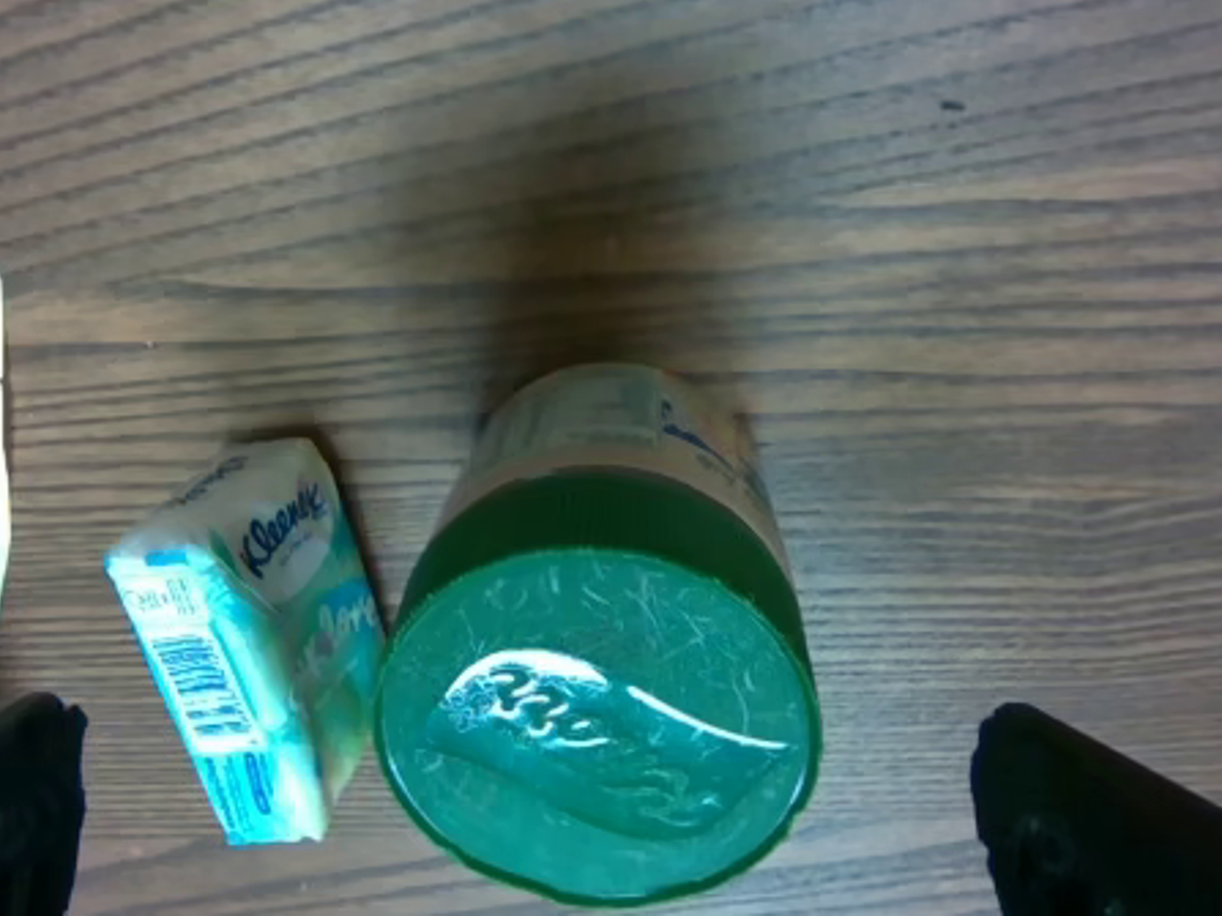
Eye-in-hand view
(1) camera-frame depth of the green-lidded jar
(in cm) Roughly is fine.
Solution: 12
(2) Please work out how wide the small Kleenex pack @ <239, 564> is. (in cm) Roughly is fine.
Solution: 5
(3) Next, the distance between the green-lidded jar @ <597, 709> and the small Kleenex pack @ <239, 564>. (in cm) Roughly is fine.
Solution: 8
